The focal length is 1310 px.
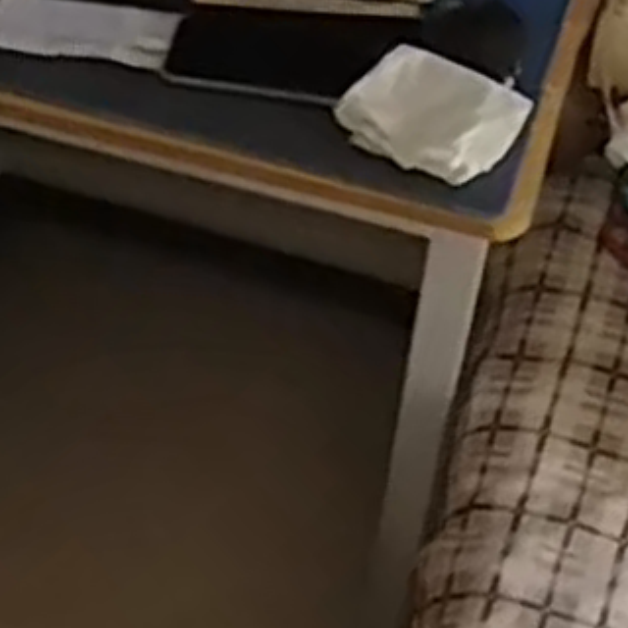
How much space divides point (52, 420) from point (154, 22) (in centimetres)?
72.9

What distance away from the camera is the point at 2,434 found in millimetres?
1576

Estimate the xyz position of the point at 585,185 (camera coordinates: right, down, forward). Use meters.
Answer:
(0.246, -0.116, 1.171)

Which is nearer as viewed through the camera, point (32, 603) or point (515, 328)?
point (515, 328)

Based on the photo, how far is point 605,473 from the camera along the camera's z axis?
3.251 ft

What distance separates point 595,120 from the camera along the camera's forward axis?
118.6cm

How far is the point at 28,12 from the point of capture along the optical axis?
96.3cm

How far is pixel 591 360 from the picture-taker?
3.472 ft

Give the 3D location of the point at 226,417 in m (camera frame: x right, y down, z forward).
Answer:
(-0.103, 0.122, 1.571)

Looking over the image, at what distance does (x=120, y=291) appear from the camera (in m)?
1.586

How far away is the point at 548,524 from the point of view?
96.2 centimetres

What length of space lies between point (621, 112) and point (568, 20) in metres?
0.210

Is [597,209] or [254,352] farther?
[254,352]

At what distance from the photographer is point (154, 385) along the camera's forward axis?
158.7 cm

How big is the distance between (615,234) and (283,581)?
57.7 centimetres

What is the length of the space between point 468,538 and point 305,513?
54.8cm

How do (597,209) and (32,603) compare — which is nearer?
(597,209)

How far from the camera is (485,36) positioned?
0.971m

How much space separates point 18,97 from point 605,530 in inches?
20.68

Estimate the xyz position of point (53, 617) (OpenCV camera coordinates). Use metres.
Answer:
(-0.295, 0.344, 1.527)

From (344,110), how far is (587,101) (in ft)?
1.230
